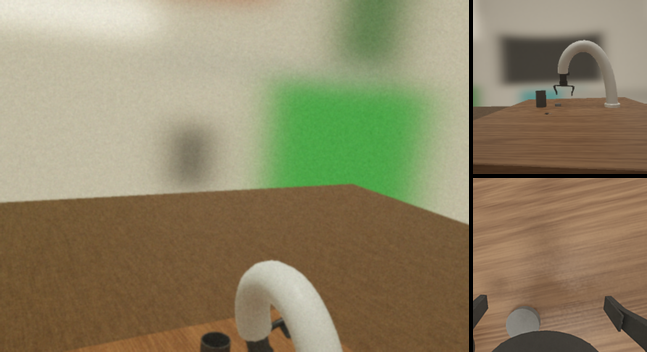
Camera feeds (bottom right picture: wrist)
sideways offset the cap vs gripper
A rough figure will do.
30 mm to the left.
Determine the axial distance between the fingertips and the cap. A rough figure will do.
42 mm.
